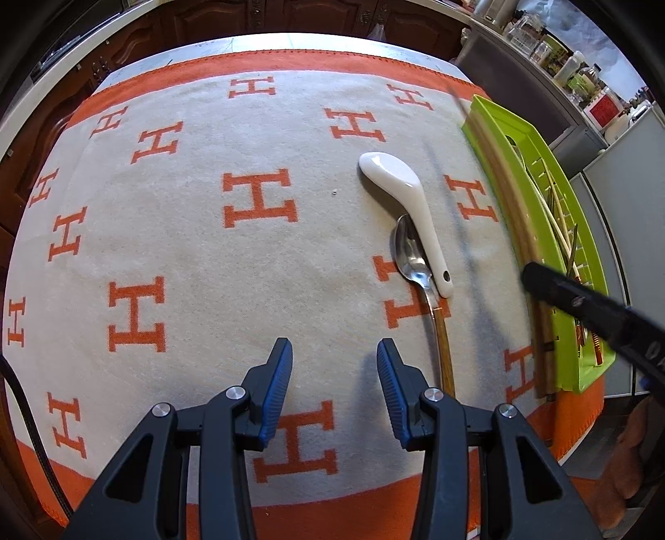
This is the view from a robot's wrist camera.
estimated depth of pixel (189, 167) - 15.8cm.
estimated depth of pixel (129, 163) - 15.1cm.
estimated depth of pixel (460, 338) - 15.3cm.
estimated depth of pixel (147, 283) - 13.0cm.
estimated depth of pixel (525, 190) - 16.0cm.
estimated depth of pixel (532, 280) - 10.6cm.
